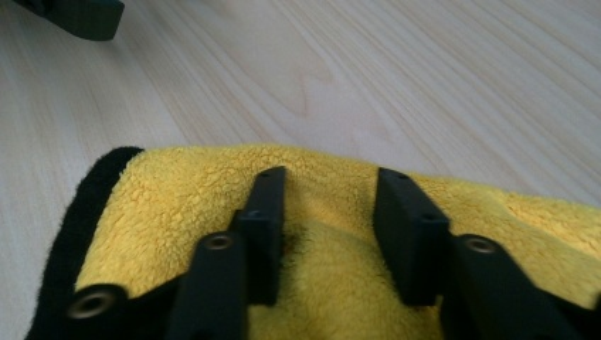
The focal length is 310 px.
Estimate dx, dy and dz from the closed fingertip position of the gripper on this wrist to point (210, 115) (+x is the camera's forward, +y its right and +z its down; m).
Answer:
(0.021, -0.048, -0.032)

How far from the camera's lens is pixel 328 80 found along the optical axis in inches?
5.59

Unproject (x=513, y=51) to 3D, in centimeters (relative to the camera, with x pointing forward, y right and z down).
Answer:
(14.9, 10.5, -5.8)

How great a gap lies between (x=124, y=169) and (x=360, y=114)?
0.305 feet

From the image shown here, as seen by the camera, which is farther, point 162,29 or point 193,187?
point 162,29

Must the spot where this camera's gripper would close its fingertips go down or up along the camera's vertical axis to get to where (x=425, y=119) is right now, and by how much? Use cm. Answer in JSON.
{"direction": "up", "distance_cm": 3.0}

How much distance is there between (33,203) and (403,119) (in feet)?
0.498

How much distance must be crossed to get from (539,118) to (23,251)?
0.693 ft

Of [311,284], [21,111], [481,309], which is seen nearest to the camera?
[481,309]

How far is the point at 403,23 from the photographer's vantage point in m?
0.157

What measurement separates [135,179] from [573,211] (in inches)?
5.56

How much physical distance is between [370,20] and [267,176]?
11.4cm

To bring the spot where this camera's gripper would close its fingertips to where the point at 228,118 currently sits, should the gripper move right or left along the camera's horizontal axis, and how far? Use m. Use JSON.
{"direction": "left", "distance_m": 0.039}

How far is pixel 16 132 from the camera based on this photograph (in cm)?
13.1

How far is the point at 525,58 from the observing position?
0.483ft

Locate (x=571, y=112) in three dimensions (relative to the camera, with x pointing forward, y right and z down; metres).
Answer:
(0.134, 0.120, -0.026)

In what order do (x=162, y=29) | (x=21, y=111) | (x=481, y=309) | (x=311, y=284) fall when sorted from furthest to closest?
(x=162, y=29), (x=21, y=111), (x=311, y=284), (x=481, y=309)

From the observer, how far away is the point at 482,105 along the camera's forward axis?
136 mm

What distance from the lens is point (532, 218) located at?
95 millimetres

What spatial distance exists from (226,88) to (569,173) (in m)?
0.147

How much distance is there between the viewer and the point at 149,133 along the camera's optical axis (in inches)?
5.12

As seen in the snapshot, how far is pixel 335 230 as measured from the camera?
8.9 cm

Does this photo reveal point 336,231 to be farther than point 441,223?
Yes

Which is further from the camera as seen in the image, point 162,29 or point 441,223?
point 162,29

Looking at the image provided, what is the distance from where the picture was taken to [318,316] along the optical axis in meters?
0.075

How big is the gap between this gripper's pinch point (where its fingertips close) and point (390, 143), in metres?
0.038

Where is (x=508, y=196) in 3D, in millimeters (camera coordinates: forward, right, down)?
(111, 76, 9)
